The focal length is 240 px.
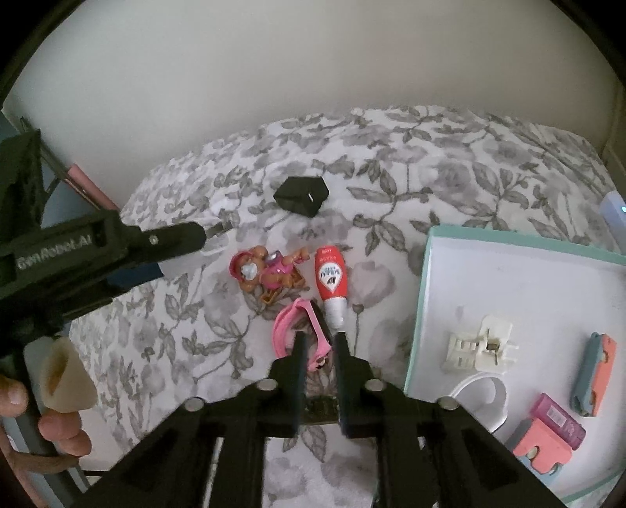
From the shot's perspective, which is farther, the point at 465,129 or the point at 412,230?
the point at 465,129

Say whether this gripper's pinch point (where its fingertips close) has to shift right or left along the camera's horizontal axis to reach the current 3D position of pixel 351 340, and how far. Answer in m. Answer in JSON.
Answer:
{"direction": "right", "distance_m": 0.027}

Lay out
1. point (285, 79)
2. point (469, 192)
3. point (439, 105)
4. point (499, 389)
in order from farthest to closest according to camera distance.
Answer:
point (285, 79)
point (439, 105)
point (469, 192)
point (499, 389)

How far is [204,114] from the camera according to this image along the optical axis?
47.7 cm

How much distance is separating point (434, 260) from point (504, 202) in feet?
0.396

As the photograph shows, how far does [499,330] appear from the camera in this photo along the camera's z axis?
11.7 centimetres

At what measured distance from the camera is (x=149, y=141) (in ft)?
1.913

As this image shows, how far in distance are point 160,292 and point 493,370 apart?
0.411 m

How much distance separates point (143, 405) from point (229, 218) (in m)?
0.306

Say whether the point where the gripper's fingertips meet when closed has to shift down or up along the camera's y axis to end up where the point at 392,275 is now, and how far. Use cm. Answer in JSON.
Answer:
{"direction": "up", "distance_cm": 3.6}

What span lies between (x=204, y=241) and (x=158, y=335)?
23.9 centimetres

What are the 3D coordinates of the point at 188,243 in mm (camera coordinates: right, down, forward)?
(-75, -18, 125)

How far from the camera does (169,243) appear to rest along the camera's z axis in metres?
0.114

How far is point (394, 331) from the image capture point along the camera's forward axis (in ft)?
0.616

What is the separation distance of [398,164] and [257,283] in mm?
212

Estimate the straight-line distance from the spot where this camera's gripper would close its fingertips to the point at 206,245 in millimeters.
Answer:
92

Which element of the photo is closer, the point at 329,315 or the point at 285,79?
the point at 329,315

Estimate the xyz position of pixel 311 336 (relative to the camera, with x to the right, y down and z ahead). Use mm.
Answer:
(-5, 55, 212)

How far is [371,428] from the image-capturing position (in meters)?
0.067

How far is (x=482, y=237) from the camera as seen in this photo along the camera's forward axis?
0.169 m

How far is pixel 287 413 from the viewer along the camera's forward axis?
0.068 metres

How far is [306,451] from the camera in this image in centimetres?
16.4

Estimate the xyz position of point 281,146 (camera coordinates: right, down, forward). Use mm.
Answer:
(-62, -227, 377)

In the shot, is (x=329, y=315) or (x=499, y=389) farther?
(x=329, y=315)

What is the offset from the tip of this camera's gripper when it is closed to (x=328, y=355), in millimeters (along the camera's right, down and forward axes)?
(8, 32, 68)

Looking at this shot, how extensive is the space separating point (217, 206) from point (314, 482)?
1.238 feet

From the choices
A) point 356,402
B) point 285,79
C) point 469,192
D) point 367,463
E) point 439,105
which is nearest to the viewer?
point 356,402
